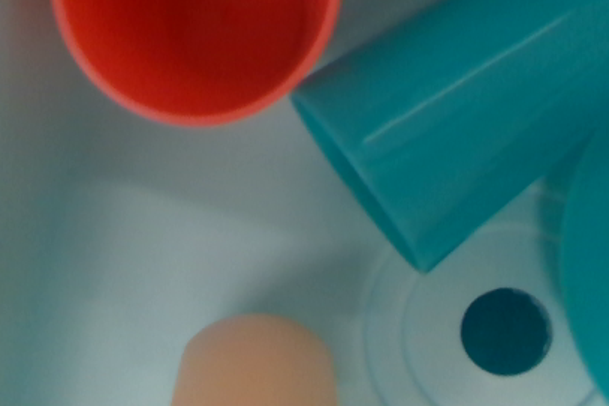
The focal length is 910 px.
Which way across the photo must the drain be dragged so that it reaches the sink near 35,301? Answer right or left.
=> left
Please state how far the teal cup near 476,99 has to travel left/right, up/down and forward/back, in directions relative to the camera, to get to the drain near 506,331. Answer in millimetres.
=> right: 14 / down: 45 / forward: 33
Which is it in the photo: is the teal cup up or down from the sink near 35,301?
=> up
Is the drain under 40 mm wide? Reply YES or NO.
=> YES
